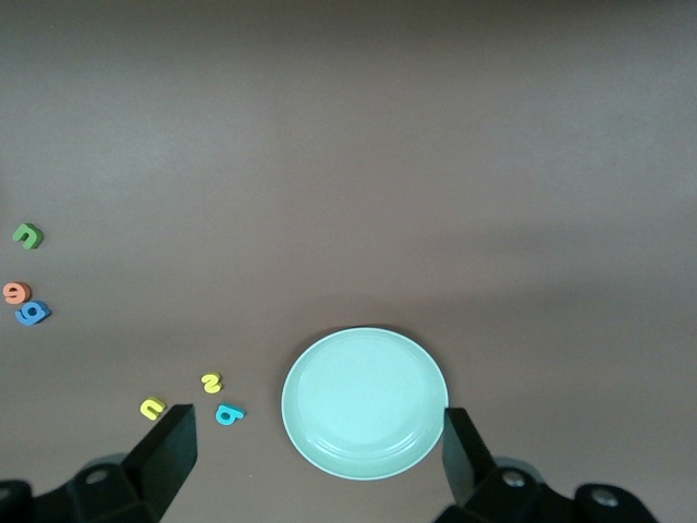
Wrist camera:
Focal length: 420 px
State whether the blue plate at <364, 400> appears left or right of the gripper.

right

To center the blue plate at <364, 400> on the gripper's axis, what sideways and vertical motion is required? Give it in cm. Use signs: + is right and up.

(3.0, -14.9)

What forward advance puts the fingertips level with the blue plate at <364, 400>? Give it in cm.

34.0

